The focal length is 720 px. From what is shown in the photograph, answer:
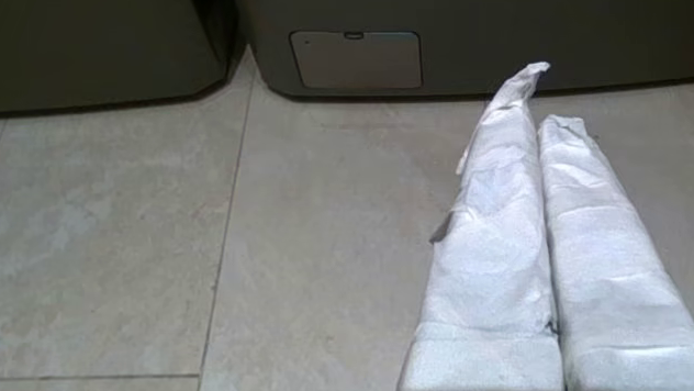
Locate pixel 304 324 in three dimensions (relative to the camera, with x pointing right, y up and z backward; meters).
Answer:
(-0.048, -0.156, -0.902)

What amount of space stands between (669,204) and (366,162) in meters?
0.418

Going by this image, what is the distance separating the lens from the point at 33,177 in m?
1.057

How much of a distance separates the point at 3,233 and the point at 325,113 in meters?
0.446

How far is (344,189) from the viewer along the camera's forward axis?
990mm

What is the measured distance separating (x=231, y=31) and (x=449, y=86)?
327 millimetres

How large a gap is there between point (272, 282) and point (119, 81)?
35.4 cm

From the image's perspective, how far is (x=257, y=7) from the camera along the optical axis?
89.9 cm

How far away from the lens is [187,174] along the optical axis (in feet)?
3.382

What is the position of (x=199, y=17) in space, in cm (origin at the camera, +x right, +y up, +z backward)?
(-18.7, 23.2, -96.2)

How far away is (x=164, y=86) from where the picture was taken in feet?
3.421

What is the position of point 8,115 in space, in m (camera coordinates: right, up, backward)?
(-0.478, 0.116, -1.113)

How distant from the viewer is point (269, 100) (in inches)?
42.56

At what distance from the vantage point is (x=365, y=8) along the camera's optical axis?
876 mm

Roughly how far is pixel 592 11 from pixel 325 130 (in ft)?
1.337

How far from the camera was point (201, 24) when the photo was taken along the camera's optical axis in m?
0.974

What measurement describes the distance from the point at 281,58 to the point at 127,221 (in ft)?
0.967

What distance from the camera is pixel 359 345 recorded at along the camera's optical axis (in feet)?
2.883
